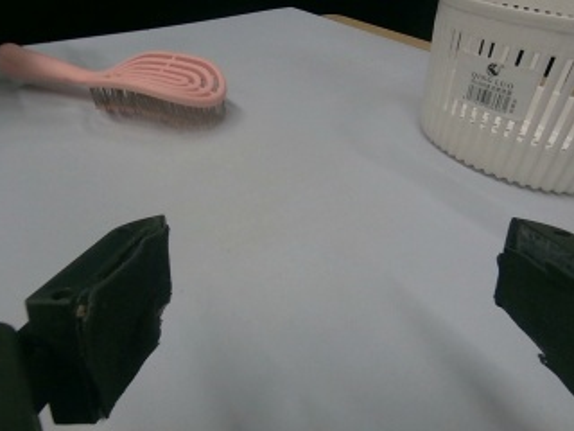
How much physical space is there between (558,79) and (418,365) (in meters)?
0.169

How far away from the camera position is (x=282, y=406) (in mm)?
145

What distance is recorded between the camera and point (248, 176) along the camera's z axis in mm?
262

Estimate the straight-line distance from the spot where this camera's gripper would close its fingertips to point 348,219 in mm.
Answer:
119

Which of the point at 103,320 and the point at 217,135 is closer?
the point at 103,320

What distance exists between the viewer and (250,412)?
0.472ft

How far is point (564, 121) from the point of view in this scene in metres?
0.218

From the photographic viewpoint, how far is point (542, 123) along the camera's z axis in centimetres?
22.7

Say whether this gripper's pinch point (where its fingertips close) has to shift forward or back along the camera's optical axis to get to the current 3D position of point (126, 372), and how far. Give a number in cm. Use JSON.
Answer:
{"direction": "back", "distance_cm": 3.7}

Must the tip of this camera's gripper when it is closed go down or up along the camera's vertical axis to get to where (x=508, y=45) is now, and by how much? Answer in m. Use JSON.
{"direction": "up", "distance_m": 0.100}

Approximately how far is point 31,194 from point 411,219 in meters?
0.236

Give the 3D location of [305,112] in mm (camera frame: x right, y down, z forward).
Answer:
(17, -90, 341)

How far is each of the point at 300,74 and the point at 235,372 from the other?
13.07 inches

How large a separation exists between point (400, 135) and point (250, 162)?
0.123 metres

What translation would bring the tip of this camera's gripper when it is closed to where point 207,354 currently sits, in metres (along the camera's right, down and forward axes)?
(-0.044, 0.051, 0.050)

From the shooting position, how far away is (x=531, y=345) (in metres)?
0.163

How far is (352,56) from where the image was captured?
45.9 centimetres

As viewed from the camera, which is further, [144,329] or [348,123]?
[348,123]

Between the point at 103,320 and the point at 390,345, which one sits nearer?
the point at 103,320

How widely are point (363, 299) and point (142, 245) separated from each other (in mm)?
126

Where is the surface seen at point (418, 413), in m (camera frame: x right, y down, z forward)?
(0.049, 0.073, 0.142)

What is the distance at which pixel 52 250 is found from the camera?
20.9 centimetres

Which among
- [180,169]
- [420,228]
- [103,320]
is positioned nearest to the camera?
[103,320]

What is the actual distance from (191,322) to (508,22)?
22.4cm

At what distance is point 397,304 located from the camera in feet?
0.593

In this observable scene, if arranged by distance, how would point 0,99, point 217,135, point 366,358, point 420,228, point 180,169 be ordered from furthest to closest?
1. point 0,99
2. point 217,135
3. point 180,169
4. point 420,228
5. point 366,358

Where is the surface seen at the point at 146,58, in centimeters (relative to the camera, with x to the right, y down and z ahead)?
(-12.3, -13.8, 34.3)
